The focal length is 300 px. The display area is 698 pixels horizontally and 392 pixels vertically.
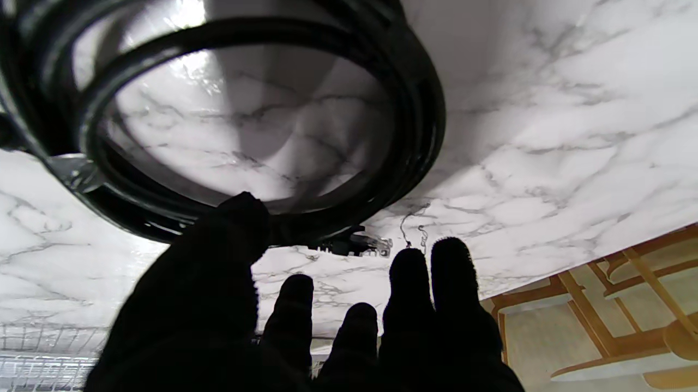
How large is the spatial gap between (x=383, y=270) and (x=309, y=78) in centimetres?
18.5

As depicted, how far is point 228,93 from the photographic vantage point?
9.6 centimetres

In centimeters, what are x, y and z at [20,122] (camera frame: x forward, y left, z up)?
(8.1, 9.0, 2.4)

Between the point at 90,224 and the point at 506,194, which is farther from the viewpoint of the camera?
the point at 506,194

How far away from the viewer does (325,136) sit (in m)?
0.117

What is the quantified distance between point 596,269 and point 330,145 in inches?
23.57

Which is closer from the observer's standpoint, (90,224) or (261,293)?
(90,224)

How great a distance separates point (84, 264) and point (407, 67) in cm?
20.7

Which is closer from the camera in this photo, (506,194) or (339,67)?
(339,67)

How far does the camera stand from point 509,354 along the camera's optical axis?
21.57 inches

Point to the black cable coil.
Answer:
[262,136]

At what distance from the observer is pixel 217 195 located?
13.7 centimetres

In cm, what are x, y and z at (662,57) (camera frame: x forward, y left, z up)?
(10.6, -11.7, 5.5)

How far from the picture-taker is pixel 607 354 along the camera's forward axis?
1.460 feet

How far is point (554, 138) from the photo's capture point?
0.136 meters

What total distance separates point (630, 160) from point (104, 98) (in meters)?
0.237

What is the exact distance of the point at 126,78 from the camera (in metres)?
0.085

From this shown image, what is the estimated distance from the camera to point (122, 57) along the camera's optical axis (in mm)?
82
